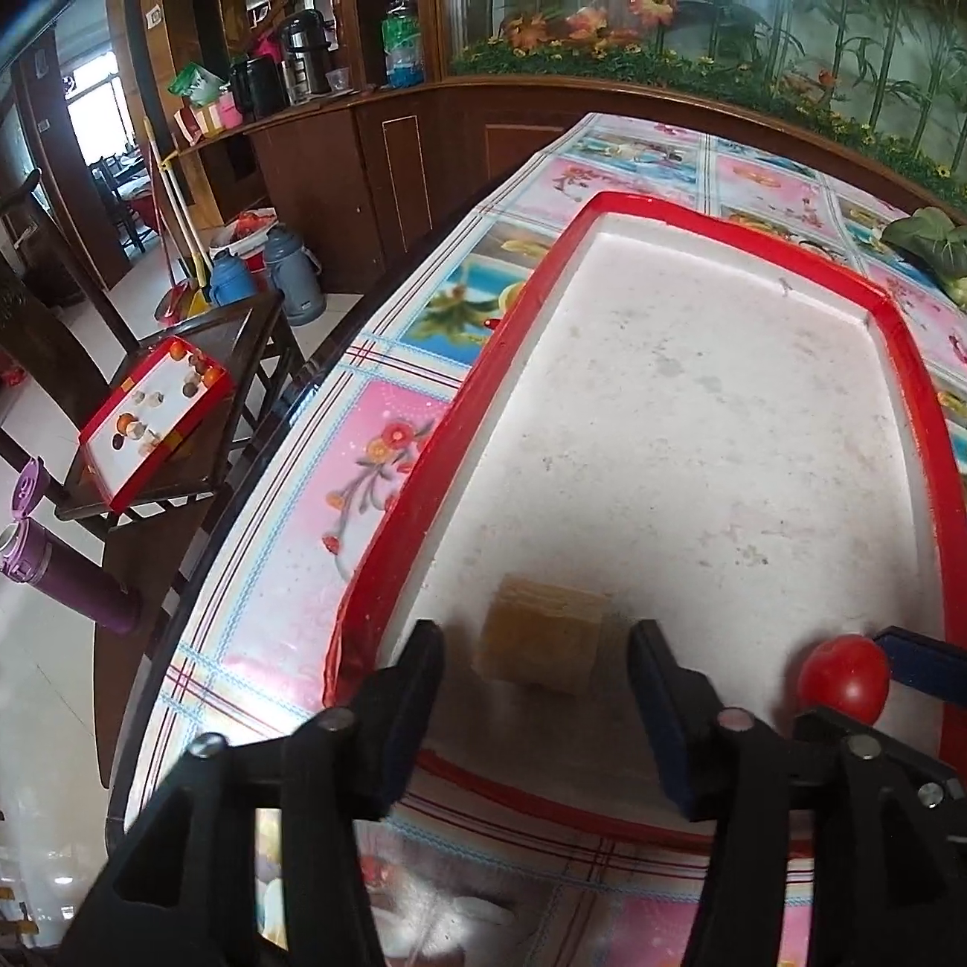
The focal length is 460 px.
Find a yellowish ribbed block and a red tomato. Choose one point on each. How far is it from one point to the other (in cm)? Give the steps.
Yellowish ribbed block: pixel (540, 643), depth ≈ 10.5 cm
Red tomato: pixel (846, 673), depth ≈ 9.8 cm
Gap in the image plane ≈ 8.5 cm
Depth gap = 10.5 − 9.8 = 0.7 cm
Total distance = √(gap in the image plane² + depth gap²) = √(8.5² + 0.7²) = 8.5 cm
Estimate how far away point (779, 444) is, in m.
0.17
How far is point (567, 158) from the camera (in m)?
0.31
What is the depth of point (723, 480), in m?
0.16
